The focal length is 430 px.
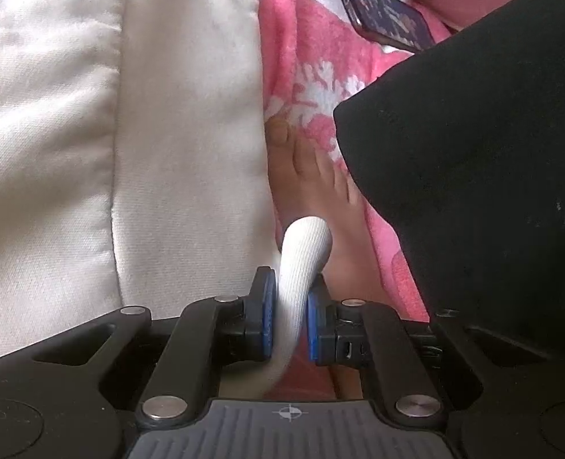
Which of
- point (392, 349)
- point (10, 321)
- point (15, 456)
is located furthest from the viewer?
point (10, 321)

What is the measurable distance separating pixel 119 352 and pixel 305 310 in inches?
2.56

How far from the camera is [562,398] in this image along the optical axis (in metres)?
0.058

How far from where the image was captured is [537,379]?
0.064 meters

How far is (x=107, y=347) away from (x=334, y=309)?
6.2cm

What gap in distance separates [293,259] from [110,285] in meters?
0.067

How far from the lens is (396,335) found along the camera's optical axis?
92 millimetres

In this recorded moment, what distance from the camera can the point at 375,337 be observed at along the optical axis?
0.092 meters

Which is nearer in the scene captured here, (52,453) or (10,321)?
(52,453)

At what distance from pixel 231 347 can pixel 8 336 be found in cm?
7.5

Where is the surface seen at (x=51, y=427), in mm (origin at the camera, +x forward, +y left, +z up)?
(55, 36, -32)

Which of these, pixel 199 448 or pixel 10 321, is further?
pixel 10 321

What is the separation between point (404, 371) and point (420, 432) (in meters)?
0.019

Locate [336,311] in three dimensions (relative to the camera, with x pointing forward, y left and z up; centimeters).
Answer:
(11.7, -1.5, -2.3)

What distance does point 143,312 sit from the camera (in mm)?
102

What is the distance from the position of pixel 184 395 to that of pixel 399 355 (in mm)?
43

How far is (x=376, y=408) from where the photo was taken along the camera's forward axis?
6.8 cm

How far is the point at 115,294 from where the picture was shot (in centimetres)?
14.7

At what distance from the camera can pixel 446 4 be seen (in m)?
0.427

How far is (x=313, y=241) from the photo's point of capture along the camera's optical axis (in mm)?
141

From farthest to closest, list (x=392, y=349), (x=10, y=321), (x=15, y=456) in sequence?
(x=10, y=321)
(x=392, y=349)
(x=15, y=456)

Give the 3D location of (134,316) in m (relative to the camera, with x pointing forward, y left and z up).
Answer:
(0.099, 0.036, -0.022)
